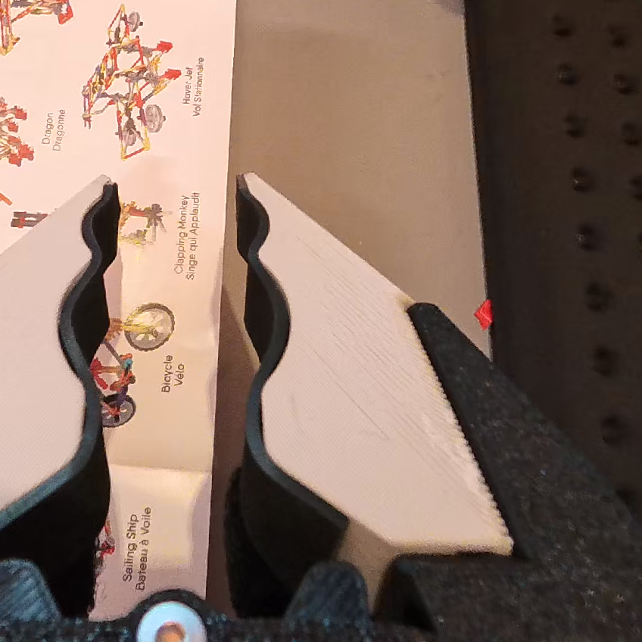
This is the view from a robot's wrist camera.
closer to camera (the spot at 504,438 vs the spot at 282,152): spot at 504,438
the spot at 328,329–the spot at 303,504 distance (inches): 1
the spot at 470,594 camera range (inches): 3
the spot at 470,594–the spot at 567,143 distance (inches): 8
straight-line distance the spot at 478,86 to the spot at 504,438 (inches): 8
